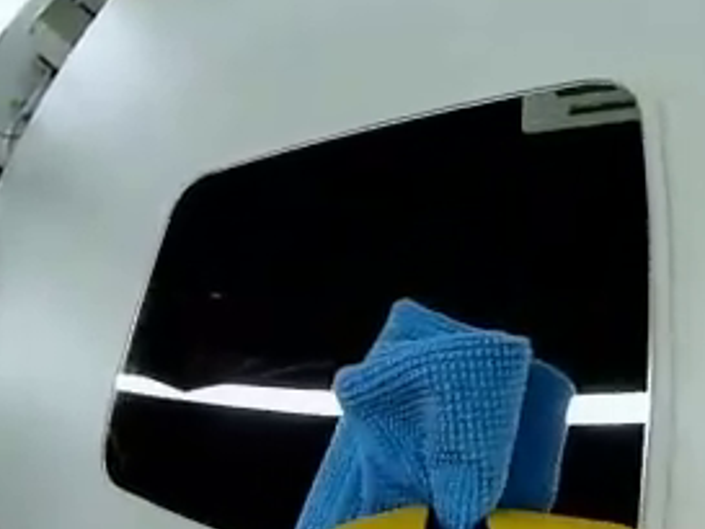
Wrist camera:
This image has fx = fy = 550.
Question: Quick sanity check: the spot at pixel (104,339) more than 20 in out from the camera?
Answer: No

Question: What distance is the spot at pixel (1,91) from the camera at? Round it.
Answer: I'd say 404 cm.

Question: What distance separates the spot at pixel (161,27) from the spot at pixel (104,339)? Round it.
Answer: Somewhere around 39 cm.

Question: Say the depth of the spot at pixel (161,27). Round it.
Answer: Roughly 52 cm from the viewpoint.

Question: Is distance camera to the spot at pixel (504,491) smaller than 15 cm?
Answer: Yes

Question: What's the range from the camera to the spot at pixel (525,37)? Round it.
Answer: Maybe 20 cm.

